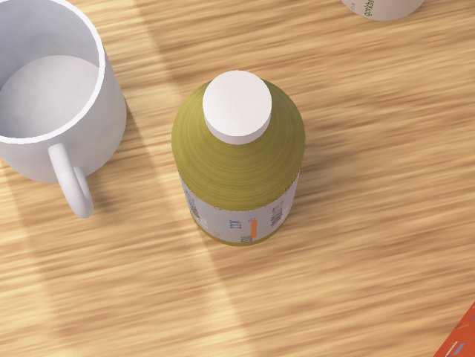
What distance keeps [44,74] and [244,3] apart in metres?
0.139

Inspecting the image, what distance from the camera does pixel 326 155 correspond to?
566mm

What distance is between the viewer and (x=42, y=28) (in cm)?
53.8

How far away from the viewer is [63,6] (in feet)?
1.629

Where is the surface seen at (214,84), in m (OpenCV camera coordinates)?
(-0.010, -0.041, 0.391)

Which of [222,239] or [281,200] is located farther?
[222,239]

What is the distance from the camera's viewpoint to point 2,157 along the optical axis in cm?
53.0

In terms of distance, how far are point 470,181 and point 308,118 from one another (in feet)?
0.358

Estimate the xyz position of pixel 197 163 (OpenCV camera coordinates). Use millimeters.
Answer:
(-19, -7, 423)

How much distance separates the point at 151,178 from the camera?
564mm

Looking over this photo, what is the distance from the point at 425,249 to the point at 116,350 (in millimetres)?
198

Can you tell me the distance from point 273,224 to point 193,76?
12.2 centimetres

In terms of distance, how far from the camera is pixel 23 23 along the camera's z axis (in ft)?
1.729

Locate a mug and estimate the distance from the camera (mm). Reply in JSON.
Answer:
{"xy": [53, 94], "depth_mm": 573}

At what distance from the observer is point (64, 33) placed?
541 mm

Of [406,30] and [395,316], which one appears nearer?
[395,316]

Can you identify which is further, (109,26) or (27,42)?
(109,26)

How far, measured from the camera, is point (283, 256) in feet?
1.808
